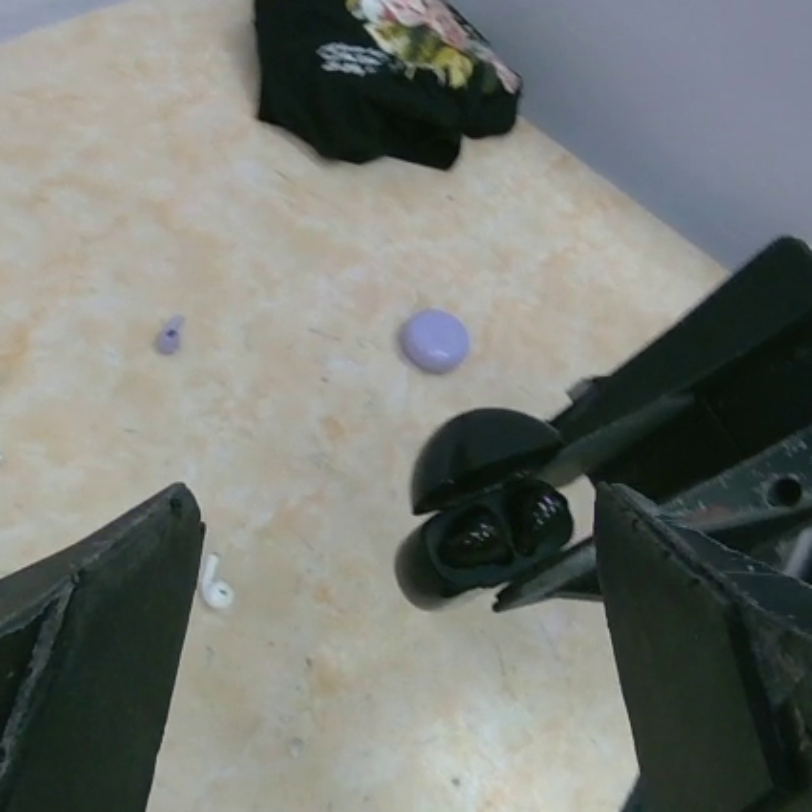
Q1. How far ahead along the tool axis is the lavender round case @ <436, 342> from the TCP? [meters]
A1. about 0.299 meters

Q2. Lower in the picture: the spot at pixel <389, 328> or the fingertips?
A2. the fingertips

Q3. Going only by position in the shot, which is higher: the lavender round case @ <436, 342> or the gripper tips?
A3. the lavender round case @ <436, 342>

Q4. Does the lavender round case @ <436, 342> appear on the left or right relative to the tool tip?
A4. right

